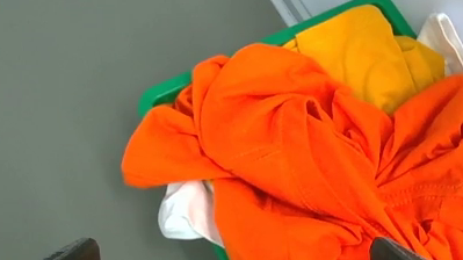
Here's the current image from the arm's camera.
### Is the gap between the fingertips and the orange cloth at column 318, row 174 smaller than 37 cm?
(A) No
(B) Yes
B

